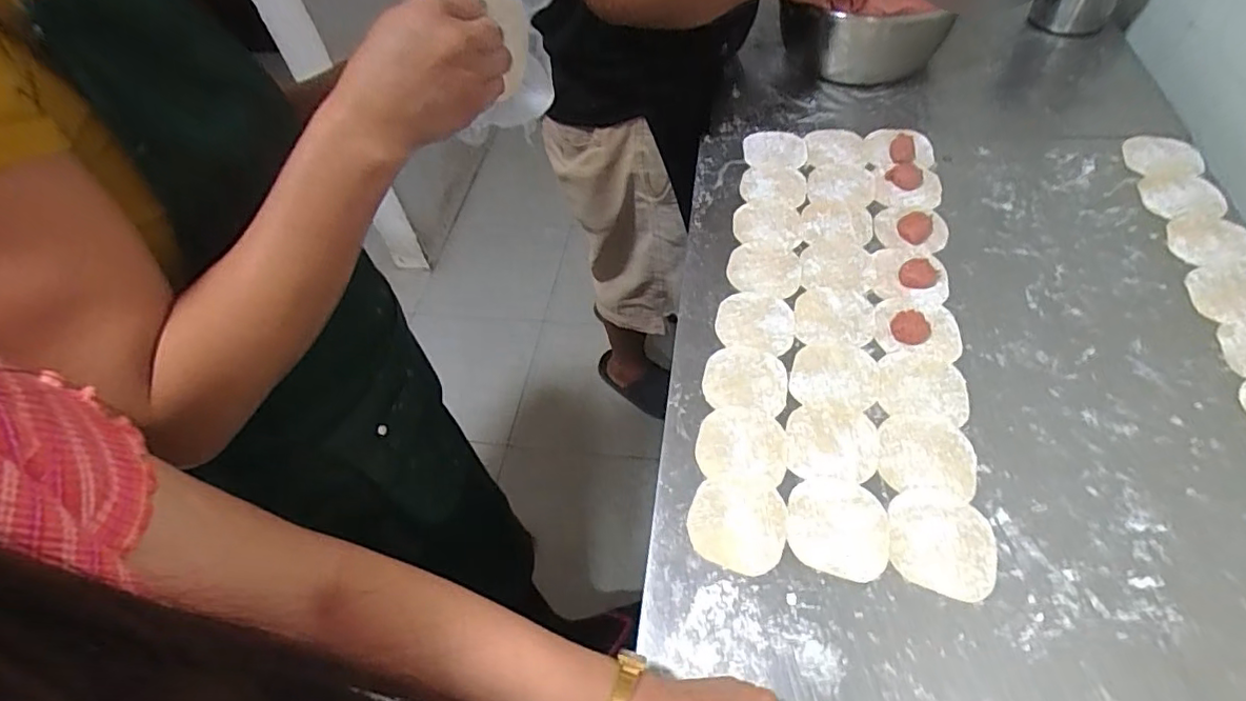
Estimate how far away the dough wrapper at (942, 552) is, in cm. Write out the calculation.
Edge pixels: (932, 489), (933, 591)
True size ≈ 8.3 cm
Size in pixels = √((933 − 932)² + (591 − 489)²) = 102 px
Focal length ≈ 600 px
Distance = focal length × true size ÷ size in pixels = 600 × 8.3 ÷ 102 = 48.8 cm
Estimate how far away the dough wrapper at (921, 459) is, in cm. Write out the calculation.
Edge pixels: (878, 459), (976, 459)
True size ≈ 8.7 cm
Size in pixels = 976 − 878 = 98 px
Distance = focal length × true size ÷ size in pixels = 600 × 8.7 ÷ 98 = 53.3 cm
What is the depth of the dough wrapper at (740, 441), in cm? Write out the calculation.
Edge pixels: (695, 446), (786, 446)
True size ≈ 8.4 cm
Size in pixels = 786 − 695 = 91 px
Distance = focal length × true size ÷ size in pixels = 600 × 8.4 ÷ 91 = 55.4 cm
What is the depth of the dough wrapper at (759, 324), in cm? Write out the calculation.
Edge pixels: (714, 324), (794, 324)
True size ≈ 8.5 cm
Size in pixels = 794 − 714 = 80 px
Distance = focal length × true size ÷ size in pixels = 600 × 8.5 ÷ 80 = 63.8 cm
